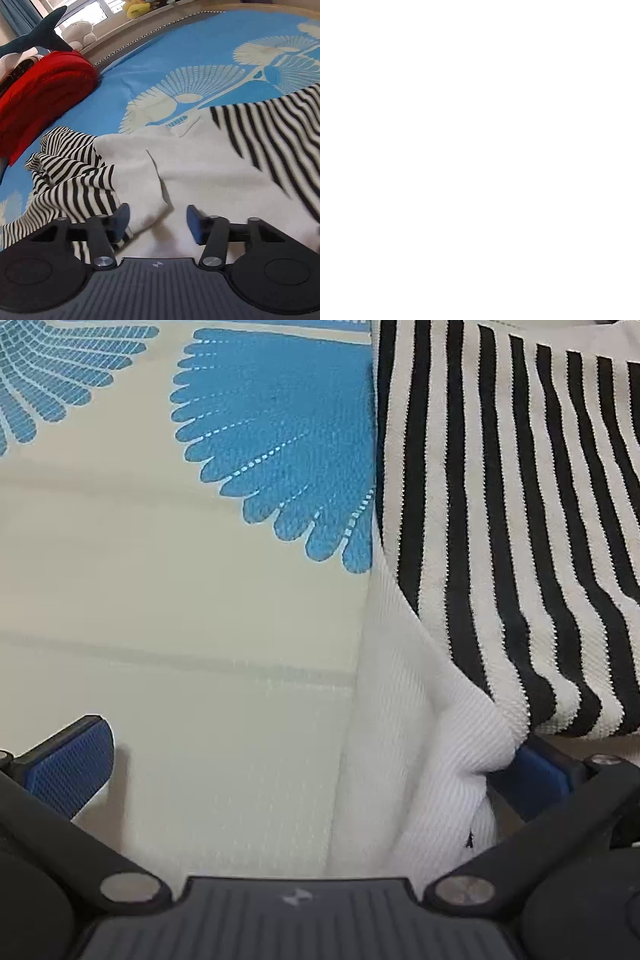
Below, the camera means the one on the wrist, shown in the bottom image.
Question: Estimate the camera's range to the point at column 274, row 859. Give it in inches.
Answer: It's roughly 6.0 inches from the lens.

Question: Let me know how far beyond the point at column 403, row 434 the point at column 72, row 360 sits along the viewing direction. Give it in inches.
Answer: by 2.4 inches

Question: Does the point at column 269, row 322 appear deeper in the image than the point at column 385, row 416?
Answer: Yes

